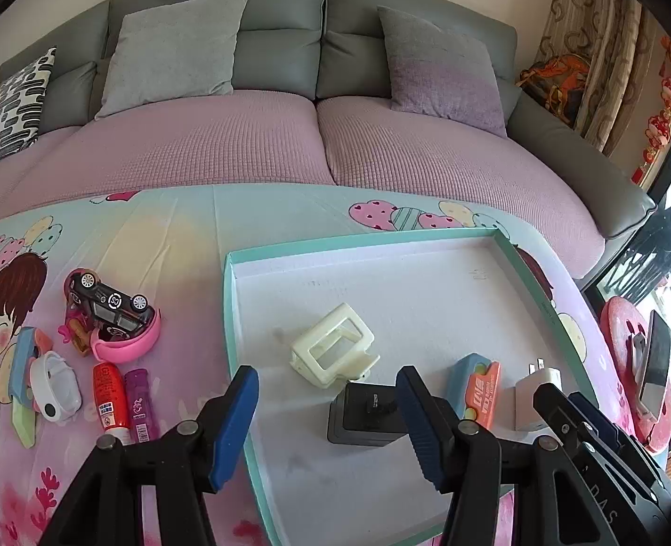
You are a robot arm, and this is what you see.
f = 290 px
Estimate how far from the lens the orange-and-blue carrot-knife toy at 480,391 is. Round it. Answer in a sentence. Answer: The orange-and-blue carrot-knife toy at 480,391 sits about 17cm away.
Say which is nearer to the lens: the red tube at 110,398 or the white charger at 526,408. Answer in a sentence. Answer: The red tube is closer to the camera.
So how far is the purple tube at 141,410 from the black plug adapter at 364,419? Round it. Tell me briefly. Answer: Approximately 15cm.
